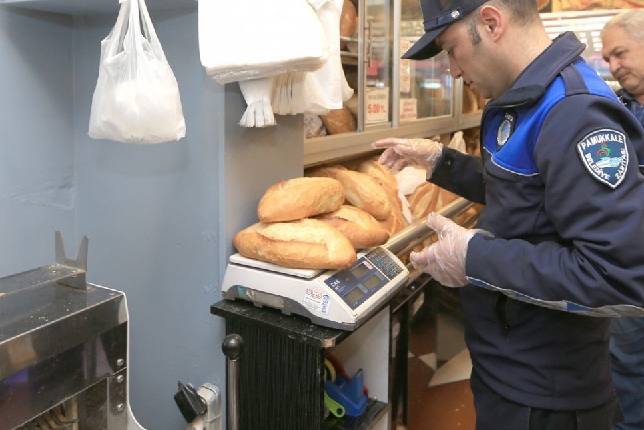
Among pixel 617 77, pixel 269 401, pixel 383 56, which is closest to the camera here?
pixel 269 401

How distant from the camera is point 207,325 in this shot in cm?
163

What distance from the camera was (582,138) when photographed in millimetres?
1071

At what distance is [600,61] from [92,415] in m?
6.10

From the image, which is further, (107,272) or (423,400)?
(423,400)

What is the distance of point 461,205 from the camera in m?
2.70

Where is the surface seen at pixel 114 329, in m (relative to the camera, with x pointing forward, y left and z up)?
(1.10, 0.38, -0.21)

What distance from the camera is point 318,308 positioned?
143 cm

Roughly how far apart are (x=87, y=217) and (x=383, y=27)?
1.49 metres

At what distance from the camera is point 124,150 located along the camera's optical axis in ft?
5.51

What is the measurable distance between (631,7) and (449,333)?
440 centimetres

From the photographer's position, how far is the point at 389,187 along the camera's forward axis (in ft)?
7.47

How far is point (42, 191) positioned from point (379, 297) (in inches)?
39.3

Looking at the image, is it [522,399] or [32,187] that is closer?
[522,399]

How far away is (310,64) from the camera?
1.34 metres

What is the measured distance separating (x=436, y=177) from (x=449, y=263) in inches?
20.5

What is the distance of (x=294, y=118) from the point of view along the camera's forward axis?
178 cm

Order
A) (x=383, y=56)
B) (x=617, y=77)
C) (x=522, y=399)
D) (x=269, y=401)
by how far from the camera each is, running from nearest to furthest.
(x=522, y=399) → (x=269, y=401) → (x=617, y=77) → (x=383, y=56)

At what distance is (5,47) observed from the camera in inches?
61.3

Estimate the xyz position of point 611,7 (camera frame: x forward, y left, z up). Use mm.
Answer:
(5555, -2813, 2023)

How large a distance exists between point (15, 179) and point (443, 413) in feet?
6.68

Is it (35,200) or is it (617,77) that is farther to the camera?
(617,77)

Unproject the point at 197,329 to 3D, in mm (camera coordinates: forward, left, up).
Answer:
(1647, 343, -316)
